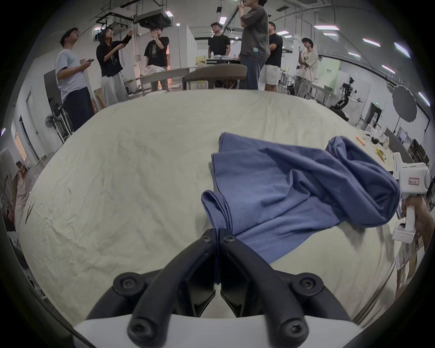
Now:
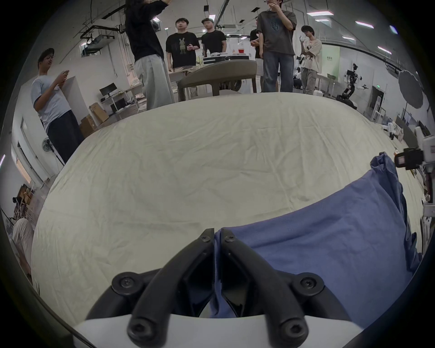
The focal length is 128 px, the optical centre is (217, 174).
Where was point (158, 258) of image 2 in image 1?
[167, 134]
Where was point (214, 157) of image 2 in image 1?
[201, 110]
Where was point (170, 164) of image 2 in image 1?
[178, 111]
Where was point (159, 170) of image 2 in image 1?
[172, 113]
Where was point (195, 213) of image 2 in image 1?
[188, 123]
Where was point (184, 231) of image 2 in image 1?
[182, 127]
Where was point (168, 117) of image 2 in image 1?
[176, 97]
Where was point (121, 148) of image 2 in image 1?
[144, 108]
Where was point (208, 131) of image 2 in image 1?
[200, 102]
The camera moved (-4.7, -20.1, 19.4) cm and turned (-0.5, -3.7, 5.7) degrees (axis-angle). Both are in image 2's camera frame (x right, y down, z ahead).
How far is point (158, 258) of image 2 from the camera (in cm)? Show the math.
Match in image 1: (167, 134)
Lens distortion: too large to triangulate
Depth by eye ≈ 12.8 cm
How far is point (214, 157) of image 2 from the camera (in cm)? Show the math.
Match in image 1: (201, 110)
Lens distortion: too large to triangulate
Depth by eye ≈ 24.0 cm
